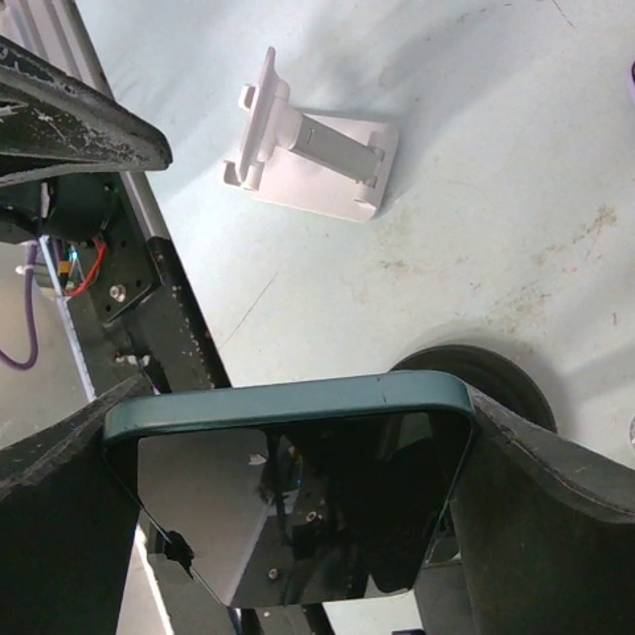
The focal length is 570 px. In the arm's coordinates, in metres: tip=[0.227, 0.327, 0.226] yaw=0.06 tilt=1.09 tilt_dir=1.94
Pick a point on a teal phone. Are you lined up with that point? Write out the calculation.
Teal phone: at (286, 496)
Going straight down, the gripper lands at: (484, 384)
Gap right in the picture: about 0.012 m, ignoring height (the point only appears left of the landing spot because of the viewpoint)
Gap up in the picture: about -0.024 m
Picture right, in the arm's axes = (cos(yaw), sin(yaw)) = (cos(0.06), sin(0.06)) = (0.998, 0.060)
Picture up, in the arm's axes = (-sin(yaw), cos(yaw)) = (-0.060, 0.998)
Move = gap right * picture right + gap up * picture up = 0.012 * (0.998, 0.060) + (-0.024) * (-0.060, 0.998) = (0.013, -0.023) m
Goal = tip + move = (0.227, 0.327) + (0.013, -0.023) = (0.240, 0.304) m
Distance to move = sqrt(0.013^2 + (-0.023)^2) = 0.026 m
Lined up (within 0.02 m)? 0.026 >= 0.02, so no
